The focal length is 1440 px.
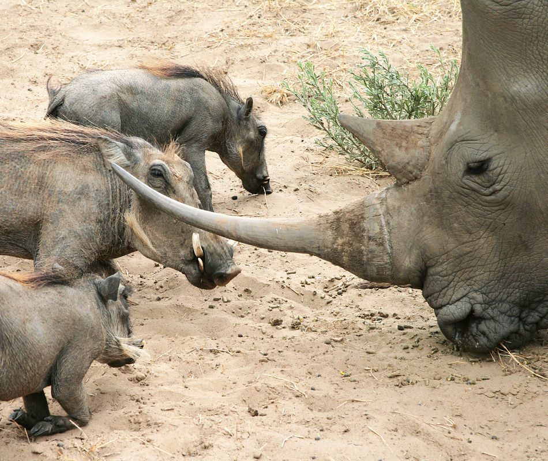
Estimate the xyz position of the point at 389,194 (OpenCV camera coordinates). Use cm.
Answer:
(66, -20, 820)

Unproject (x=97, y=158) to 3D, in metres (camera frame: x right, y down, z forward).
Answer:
(-1.18, -0.48, 9.63)

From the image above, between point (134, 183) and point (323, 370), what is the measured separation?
1693 millimetres

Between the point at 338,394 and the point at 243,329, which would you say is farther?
the point at 243,329

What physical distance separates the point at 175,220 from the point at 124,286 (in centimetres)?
81

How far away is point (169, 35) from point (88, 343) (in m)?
14.1

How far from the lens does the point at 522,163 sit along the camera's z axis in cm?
764

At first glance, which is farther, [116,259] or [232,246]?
[116,259]

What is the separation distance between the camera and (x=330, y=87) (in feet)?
54.1

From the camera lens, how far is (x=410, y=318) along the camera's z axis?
10.2 m

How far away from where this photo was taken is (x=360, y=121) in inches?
327

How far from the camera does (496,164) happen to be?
25.3 feet

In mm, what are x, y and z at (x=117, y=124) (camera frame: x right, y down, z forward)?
(-1345, -909, 12383)

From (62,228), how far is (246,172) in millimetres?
6165

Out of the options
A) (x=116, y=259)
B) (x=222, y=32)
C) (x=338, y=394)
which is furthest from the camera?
(x=222, y=32)

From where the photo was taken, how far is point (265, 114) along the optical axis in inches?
715

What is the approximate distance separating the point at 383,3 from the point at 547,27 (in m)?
15.2

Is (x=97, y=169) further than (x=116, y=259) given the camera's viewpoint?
No

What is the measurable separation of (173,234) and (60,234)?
2.67ft

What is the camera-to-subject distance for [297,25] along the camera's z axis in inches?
862

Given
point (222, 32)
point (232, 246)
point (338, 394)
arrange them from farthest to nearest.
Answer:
point (222, 32) > point (232, 246) > point (338, 394)

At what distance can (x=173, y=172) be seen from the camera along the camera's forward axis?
9.66 metres

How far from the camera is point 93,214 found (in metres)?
9.32
